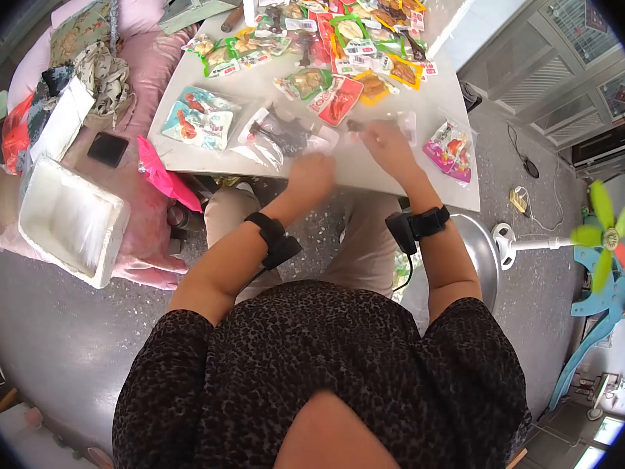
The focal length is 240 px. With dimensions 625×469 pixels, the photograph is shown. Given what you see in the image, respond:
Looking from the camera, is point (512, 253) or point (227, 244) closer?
point (227, 244)

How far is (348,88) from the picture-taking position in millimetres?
450

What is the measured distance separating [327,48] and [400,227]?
466 millimetres

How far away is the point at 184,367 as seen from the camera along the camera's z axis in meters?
0.16

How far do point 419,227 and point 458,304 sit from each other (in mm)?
141

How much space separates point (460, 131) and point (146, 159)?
28.69 inches

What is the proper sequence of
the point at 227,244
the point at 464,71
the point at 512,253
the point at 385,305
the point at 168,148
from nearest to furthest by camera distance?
1. the point at 385,305
2. the point at 227,244
3. the point at 168,148
4. the point at 464,71
5. the point at 512,253

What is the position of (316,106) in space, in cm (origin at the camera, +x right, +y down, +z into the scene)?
(0.9, -27.1, 45.5)

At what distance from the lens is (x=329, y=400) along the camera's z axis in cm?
15.7

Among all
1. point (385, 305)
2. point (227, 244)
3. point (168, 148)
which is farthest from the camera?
point (168, 148)

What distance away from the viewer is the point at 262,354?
0.629 feet

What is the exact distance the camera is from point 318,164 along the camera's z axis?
39.2cm

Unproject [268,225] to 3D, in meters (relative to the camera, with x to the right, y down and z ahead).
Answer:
(-0.067, -0.014, 0.362)

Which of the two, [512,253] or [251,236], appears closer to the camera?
[251,236]

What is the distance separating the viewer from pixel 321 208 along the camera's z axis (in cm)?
90.8

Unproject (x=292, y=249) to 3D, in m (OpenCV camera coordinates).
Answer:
(-0.034, 0.024, 0.399)

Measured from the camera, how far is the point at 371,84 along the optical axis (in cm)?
46.4

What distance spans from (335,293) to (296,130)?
11.73 inches

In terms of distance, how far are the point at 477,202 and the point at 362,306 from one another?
1.486ft

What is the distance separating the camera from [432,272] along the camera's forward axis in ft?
1.13

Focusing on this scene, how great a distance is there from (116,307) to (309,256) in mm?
901

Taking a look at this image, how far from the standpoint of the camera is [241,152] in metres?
0.41
